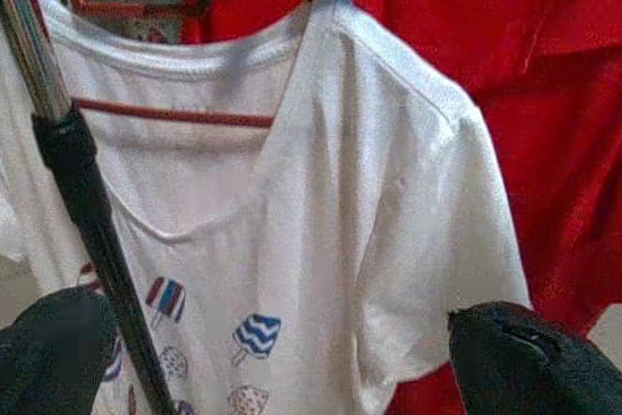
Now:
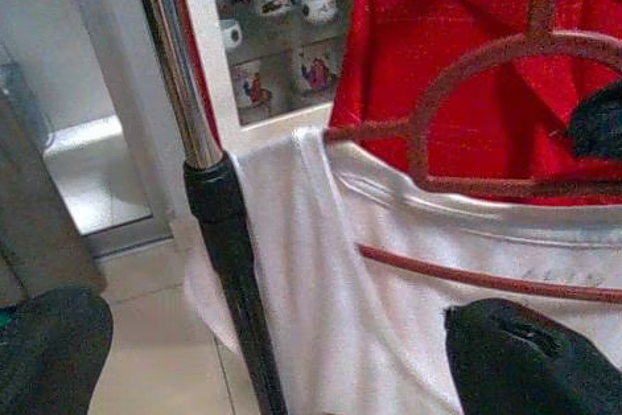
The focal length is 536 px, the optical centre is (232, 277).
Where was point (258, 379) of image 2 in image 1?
[128, 334]
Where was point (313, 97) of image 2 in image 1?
hidden
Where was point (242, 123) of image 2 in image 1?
hidden
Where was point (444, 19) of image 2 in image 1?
out of view
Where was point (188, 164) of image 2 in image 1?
[36, 116]
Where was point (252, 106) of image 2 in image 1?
hidden
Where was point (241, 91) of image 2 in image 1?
hidden
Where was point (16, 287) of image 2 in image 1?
out of view
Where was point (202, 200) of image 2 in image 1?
[55, 153]
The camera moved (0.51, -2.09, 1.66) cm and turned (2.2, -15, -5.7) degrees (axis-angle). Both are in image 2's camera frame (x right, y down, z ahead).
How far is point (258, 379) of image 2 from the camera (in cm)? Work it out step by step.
Match in image 1: (128, 334)
Lens distortion: small
With the camera's turn undone = (128, 334) rotated by (-2.2, 15, 5.7) degrees = (263, 350)
Parallax in y = 350 − 379 = -29 px
Pixels from centre = 350 − 277 = 73 px
Depth = (focal length × move down − pixels from centre × move ahead) / parallax = (536 × (-2.09) − 73 × 1.66) / (-29) = (-1120.24 − 121.18) / (-29) = -1241.42 / (-29) = 42.8 cm
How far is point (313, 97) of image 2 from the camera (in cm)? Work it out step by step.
Match in image 1: hidden, so can't triangulate
Depth ≈ 97.9 cm
